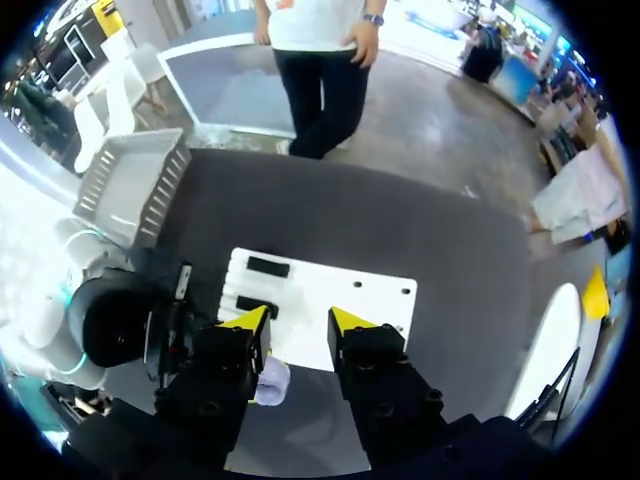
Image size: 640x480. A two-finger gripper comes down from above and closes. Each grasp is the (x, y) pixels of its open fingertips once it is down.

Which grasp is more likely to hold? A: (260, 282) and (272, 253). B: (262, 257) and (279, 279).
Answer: A

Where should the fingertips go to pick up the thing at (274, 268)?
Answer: [[267, 282], [273, 255]]

